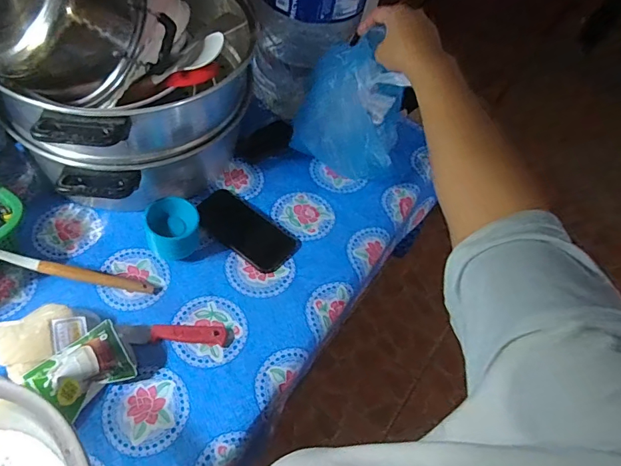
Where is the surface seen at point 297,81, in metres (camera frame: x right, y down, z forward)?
(-0.026, -0.263, 0.755)

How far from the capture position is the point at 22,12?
42.5 centimetres

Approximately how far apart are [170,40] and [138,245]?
28.9cm

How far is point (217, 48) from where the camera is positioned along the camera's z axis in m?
0.54

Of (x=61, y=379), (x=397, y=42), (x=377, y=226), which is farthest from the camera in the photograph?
(x=377, y=226)

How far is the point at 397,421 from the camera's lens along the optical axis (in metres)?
1.39

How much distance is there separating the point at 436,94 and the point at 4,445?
1.966ft

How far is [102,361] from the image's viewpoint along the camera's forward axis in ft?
1.54

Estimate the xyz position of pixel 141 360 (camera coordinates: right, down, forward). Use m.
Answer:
(-0.214, 0.161, 0.521)

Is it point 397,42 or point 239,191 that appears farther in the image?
point 239,191

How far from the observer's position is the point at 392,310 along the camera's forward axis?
1518 mm

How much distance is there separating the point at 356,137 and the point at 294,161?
15.8 centimetres

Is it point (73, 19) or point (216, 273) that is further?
point (216, 273)

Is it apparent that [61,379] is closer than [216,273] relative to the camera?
Yes

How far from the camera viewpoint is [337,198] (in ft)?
2.38

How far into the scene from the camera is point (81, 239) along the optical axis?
604mm

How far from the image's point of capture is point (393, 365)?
146.6cm

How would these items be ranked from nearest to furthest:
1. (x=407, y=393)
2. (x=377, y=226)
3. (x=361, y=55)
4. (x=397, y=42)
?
(x=397, y=42) < (x=361, y=55) < (x=377, y=226) < (x=407, y=393)

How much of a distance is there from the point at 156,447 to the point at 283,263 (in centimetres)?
29.3

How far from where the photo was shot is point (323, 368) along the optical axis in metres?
1.43

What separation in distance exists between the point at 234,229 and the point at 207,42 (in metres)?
0.27

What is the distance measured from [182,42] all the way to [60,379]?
1.544 feet

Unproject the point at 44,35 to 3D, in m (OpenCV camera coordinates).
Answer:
(-0.287, -0.214, 0.431)
